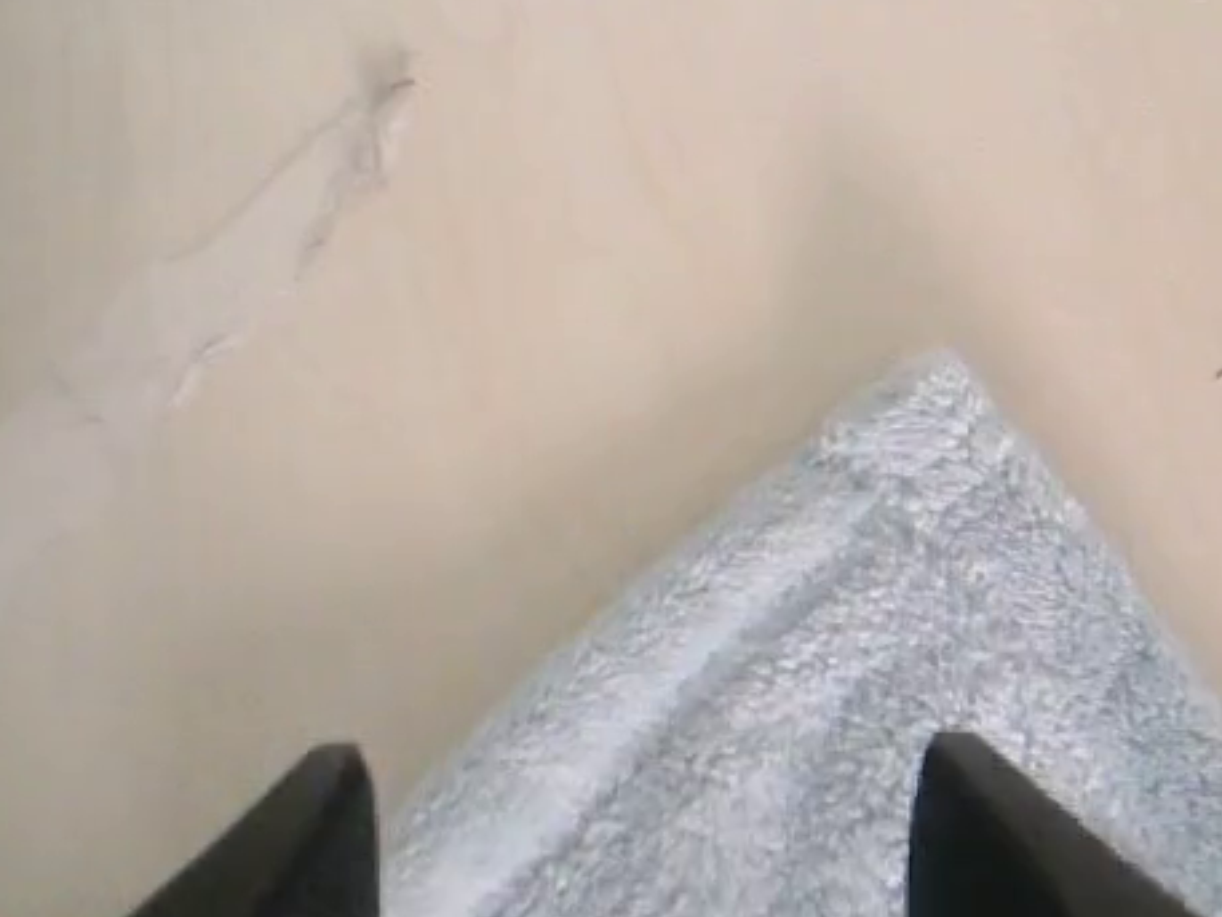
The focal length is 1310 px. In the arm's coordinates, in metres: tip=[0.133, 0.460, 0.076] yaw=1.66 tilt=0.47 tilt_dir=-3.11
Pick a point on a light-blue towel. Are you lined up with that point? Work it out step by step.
Light-blue towel: pixel (865, 781)
Where the gripper would land: (619, 770)
Error right in the picture ≈ 0.034 m
Error up in the picture ≈ -0.001 m
Picture right, in the arm's axes = (cos(yaw), sin(yaw)) = (cos(1.66), sin(1.66)) = (-0.089, 0.996)
Picture up, in the arm's axes = (-sin(yaw), cos(yaw)) = (-0.996, -0.089)
Move = error right · picture right + error up · picture up = 0.034 · (-0.089, 0.996) + (-0.001) · (-0.996, -0.089) = (-0.002, 0.034) m
Target = tip + move = (0.133, 0.460) + (-0.002, 0.034) = (0.131, 0.494) m
Distance to move = √((-0.002)² + 0.034²) = 0.034 m
Lined up (within 0.02 m)? 0.034 ≥ 0.02, so no
